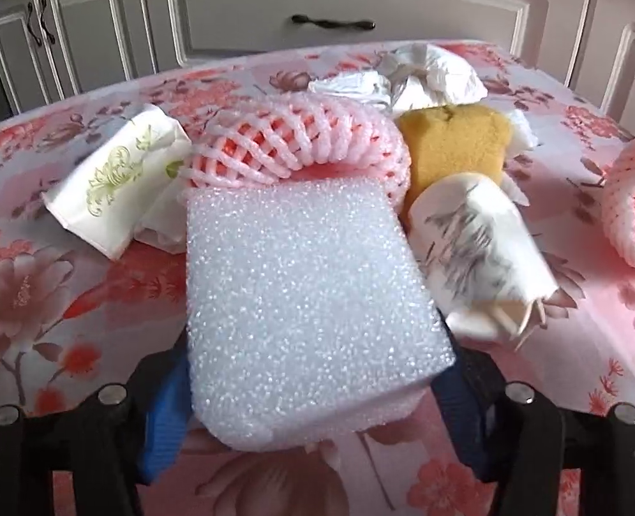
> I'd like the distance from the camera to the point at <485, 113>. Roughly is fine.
16 centimetres.
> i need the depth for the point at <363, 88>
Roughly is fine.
23 centimetres.
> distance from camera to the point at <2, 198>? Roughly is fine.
23 centimetres.
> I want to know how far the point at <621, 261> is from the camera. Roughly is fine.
18 centimetres.
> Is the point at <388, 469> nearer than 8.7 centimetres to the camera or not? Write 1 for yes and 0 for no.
0
